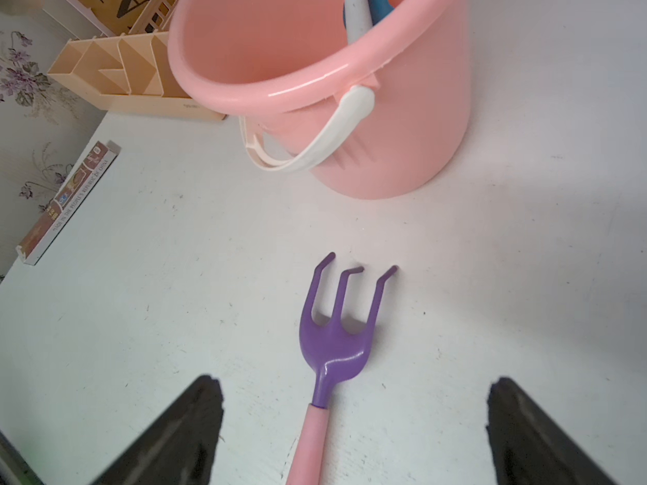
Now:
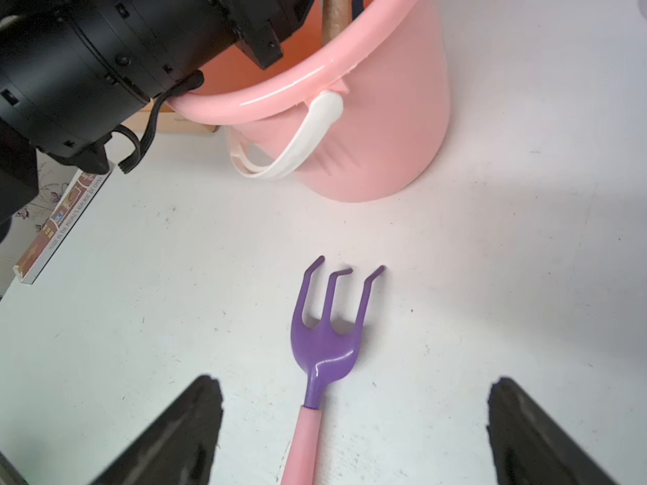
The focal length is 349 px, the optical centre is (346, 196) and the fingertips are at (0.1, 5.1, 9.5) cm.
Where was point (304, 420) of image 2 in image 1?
[311, 418]
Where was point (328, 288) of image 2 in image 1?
[339, 286]
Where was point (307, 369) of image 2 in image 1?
[316, 368]
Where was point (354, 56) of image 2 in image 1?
[389, 50]
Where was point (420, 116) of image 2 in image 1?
[443, 114]
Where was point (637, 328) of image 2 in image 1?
out of view
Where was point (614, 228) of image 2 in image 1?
[636, 240]
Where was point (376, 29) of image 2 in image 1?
[414, 23]
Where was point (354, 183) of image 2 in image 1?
[369, 179]
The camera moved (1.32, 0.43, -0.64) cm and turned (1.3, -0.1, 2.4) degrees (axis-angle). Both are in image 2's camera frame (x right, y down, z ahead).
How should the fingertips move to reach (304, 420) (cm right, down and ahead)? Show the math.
Same point in image 1: (311, 418)
Lens distortion: small
Without the rotation = (311, 418) rotated by (-1.3, 0.1, -2.4) degrees = (321, 431)
Disparity in x = 321 − 304 = 17 px
Pixels from centre = 321 − 346 = -25 px
Depth = (focal length × move right − pixels from centre × move ahead) ÷ disparity = (349 × 1.32 − (-25) × (-0.64)) ÷ 17 = (460.68 − 16) ÷ 17 = 444.68 ÷ 17 = 26.2 cm
Right of the camera ≈ -3.1 cm
Down from the camera ≈ 15.7 cm
From the fingertips = (right, down, depth) − fingertips = (-3.1, 15.7, 26.2) − (0.1, 5.1, 9.5) = (-3.2, 10.6, 16.7) cm
Would closing now pinch that exact spot? no
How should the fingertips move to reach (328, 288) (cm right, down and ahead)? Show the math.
Same point in image 1: (339, 286)
Lens distortion: small
Without the rotation = (339, 286) rotated by (-1.3, 0.1, -2.4) degrees = (344, 295)
Disparity in x = 344 − 328 = 16 px
Pixels from centre = 344 − 346 = -2 px
Depth = (focal length × move right − pixels from centre × move ahead) ÷ disparity = (349 × 1.32 − (-2) × (-0.64)) ÷ 16 = (460.68 − 1.28) ÷ 16 = 459.4 ÷ 16 = 28.7 cm
Right of the camera ≈ -1.4 cm
Down from the camera ≈ 7.0 cm
From the fingertips = (right, down, depth) − fingertips = (-1.4, 7.0, 28.7) − (0.1, 5.1, 9.5) = (-1.5, 1.9, 19.2) cm
Would closing now pinch that exact spot? no
